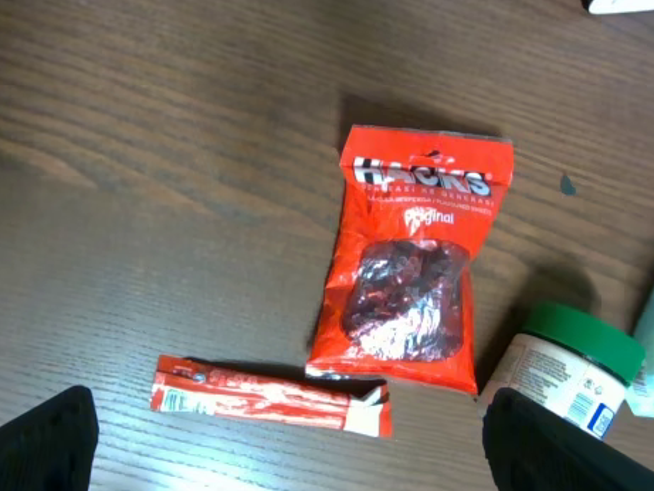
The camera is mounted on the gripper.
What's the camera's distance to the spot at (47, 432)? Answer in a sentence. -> From where the picture was taken, the spot at (47, 432) is about 76 mm away.
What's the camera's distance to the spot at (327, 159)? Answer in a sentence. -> From where the picture was taken, the spot at (327, 159) is about 303 mm away.
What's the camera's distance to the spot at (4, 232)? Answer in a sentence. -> From where the picture was taken, the spot at (4, 232) is about 260 mm away.
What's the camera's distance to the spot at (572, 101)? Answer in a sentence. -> From where the picture was taken, the spot at (572, 101) is about 341 mm away.
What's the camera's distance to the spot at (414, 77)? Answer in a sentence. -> From where the picture was taken, the spot at (414, 77) is about 315 mm away.
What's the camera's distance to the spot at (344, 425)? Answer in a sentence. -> From where the picture was taken, the spot at (344, 425) is about 297 mm away.
